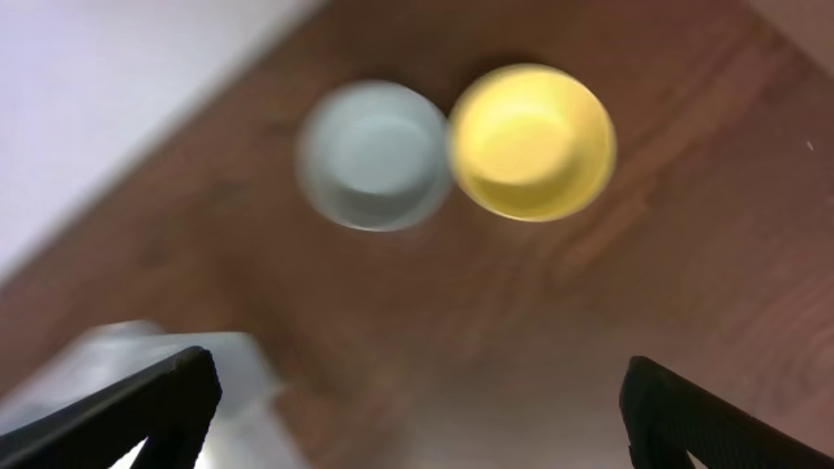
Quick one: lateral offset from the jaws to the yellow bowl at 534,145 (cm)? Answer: right by 9.8 cm
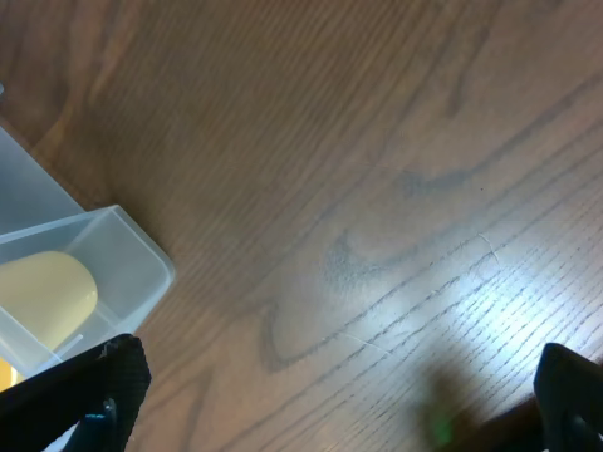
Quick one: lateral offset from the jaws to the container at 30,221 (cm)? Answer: left by 22.4 cm
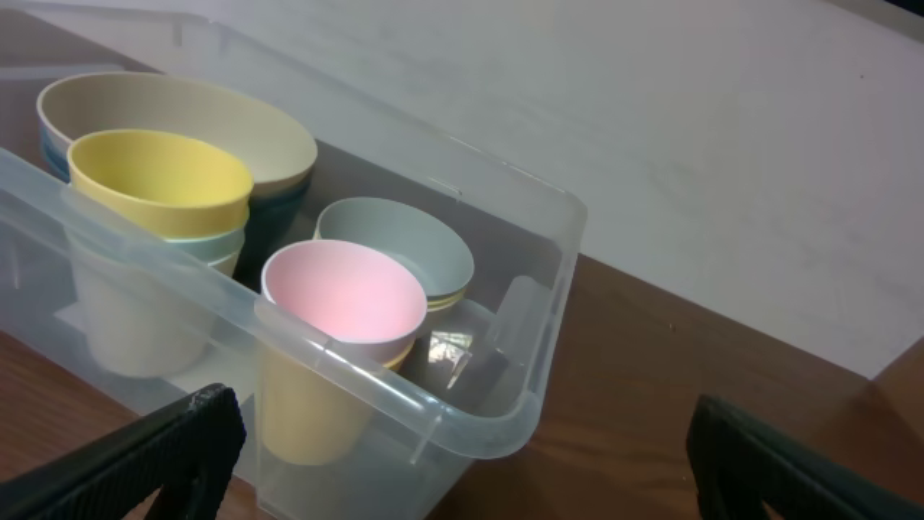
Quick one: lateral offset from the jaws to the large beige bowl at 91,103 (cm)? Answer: left by 24.5 cm
